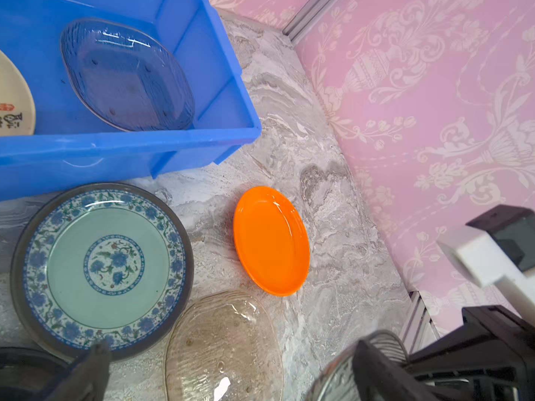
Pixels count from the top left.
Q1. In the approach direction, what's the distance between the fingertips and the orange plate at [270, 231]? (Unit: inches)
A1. Approximately 10.5 inches

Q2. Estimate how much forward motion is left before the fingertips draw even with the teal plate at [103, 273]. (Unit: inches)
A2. Approximately 4.7 inches

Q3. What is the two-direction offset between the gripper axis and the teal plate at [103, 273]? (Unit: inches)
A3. Left by 4.6 inches, down by 2.5 inches

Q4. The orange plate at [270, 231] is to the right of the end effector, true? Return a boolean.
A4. True

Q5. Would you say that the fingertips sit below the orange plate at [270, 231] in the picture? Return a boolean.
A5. True

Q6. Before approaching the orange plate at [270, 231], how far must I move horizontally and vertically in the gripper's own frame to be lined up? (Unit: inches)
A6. Right by 2.3 inches, down by 4.3 inches

